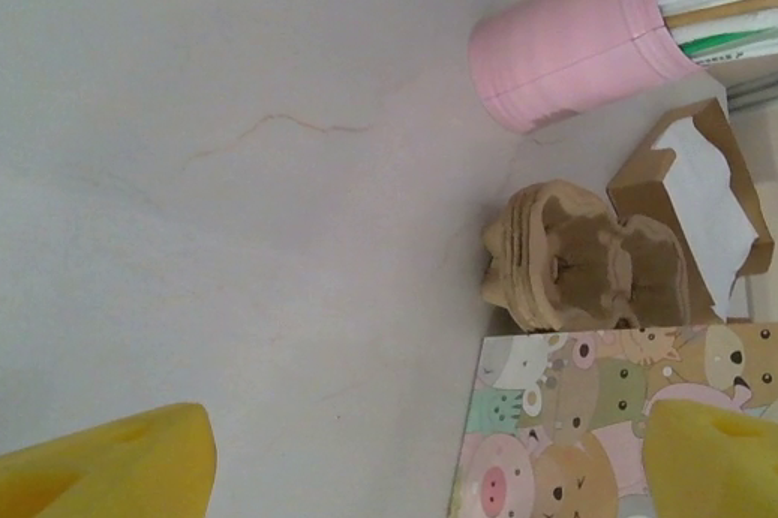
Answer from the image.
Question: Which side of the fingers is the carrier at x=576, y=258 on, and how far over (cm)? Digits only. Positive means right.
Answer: +11.3

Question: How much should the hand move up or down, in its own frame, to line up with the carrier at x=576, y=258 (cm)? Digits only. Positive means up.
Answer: -14.8

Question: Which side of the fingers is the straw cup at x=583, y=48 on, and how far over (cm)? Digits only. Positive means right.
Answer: +10.9

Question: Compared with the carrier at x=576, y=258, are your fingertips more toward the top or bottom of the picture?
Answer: bottom

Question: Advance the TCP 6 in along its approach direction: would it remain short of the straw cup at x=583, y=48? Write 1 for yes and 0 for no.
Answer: 1

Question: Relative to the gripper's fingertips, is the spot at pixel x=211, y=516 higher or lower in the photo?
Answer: lower

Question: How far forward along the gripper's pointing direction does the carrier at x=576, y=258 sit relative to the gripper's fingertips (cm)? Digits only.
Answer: 31.1

